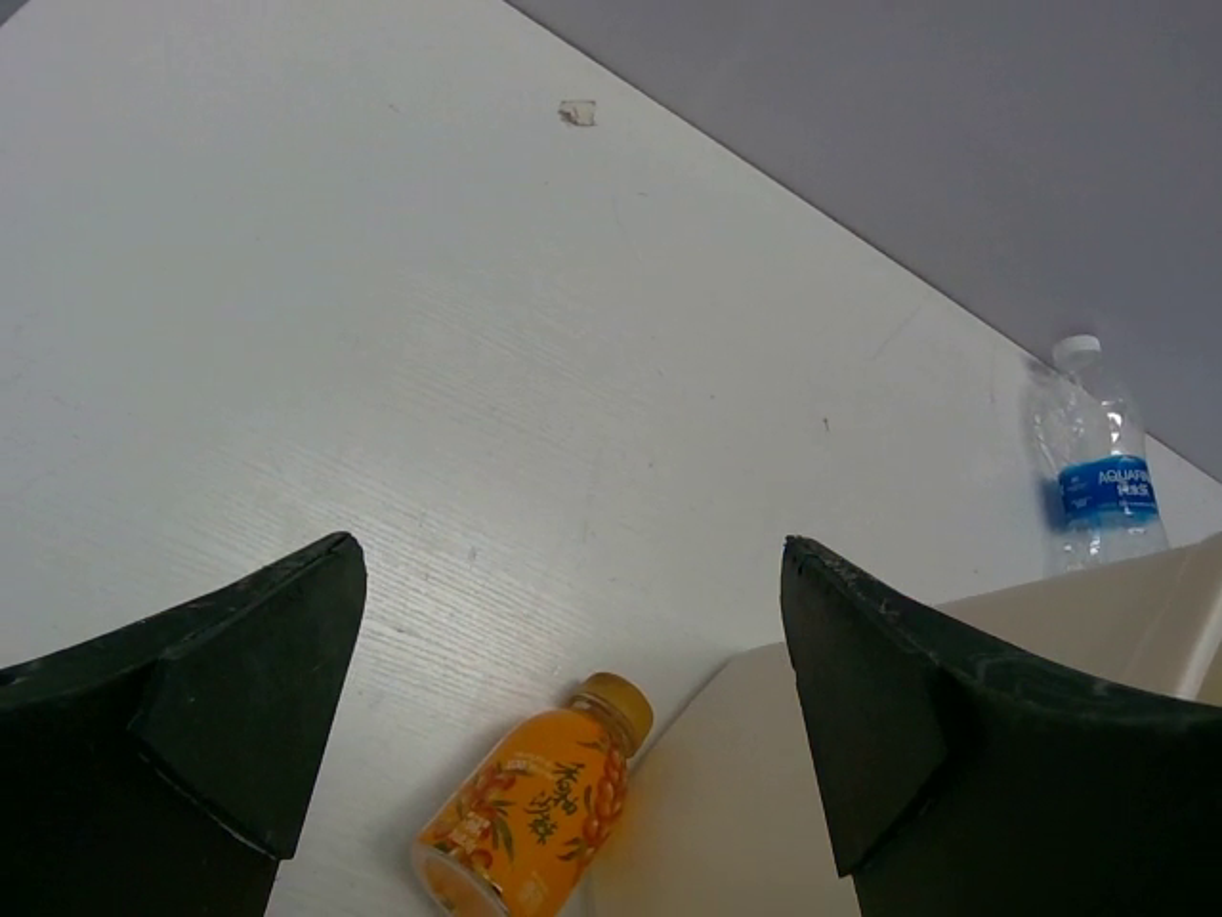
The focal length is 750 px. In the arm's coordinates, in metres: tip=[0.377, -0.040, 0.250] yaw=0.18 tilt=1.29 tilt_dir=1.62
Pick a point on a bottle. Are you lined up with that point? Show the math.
Bottle: pixel (506, 849)
Where the gripper would land if lowered vertically: (372, 667)
Gap right in the picture ~ 0.047 m
Gap up in the picture ~ -0.072 m
Picture right, in the arm's axes = (cos(yaw), sin(yaw)) = (cos(0.18), sin(0.18)) = (0.984, 0.179)
Picture up, in the arm's axes = (-sin(yaw), cos(yaw)) = (-0.179, 0.984)
Move = gap right * picture right + gap up * picture up = 0.047 * (0.984, 0.179) + (-0.072) * (-0.179, 0.984) = (0.059, -0.062) m
Target = tip + move = (0.377, -0.040) + (0.059, -0.062) = (0.436, -0.102) m
Distance to move = sqrt(0.059**2 + (-0.062)**2) = 0.086 m
Lined up (within 0.02 m)? 0.086 >= 0.02, so no
